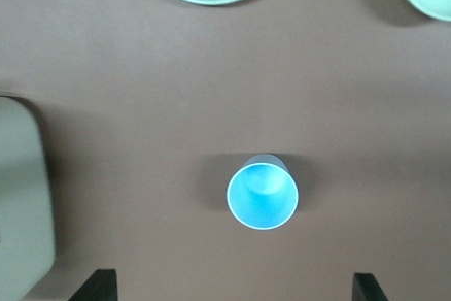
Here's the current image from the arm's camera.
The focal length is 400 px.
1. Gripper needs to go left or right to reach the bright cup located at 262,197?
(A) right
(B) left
(A) right
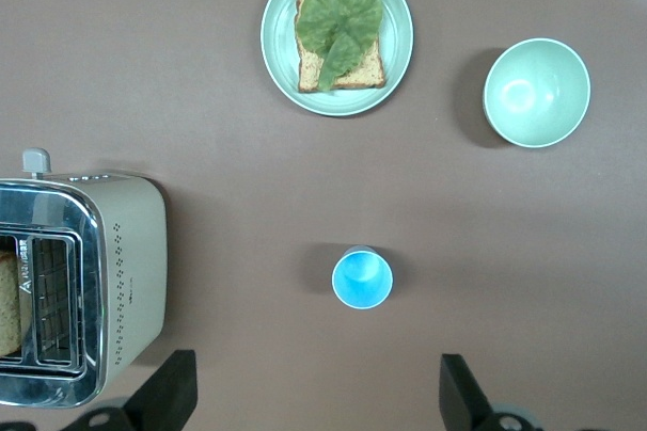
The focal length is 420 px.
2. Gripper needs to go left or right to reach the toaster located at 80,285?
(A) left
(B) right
(A) left
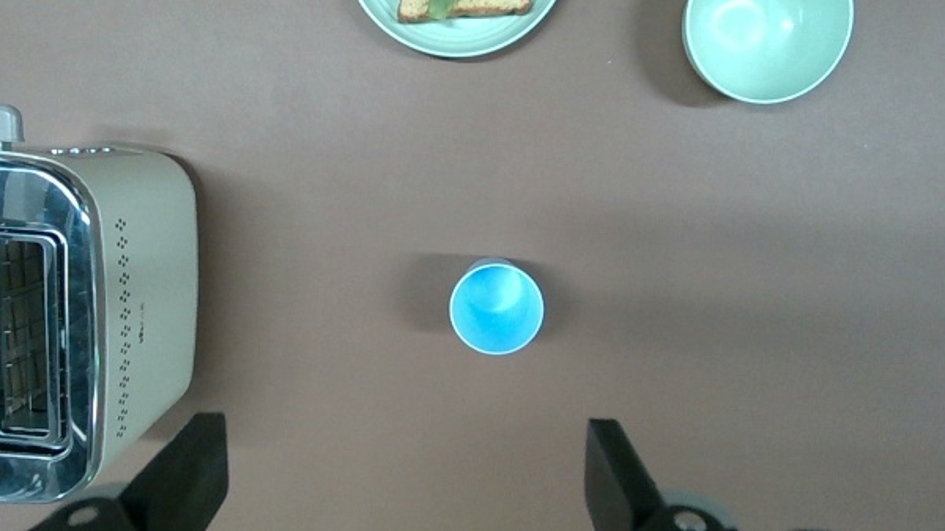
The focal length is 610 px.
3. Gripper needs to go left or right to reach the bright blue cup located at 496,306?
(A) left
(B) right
(B) right
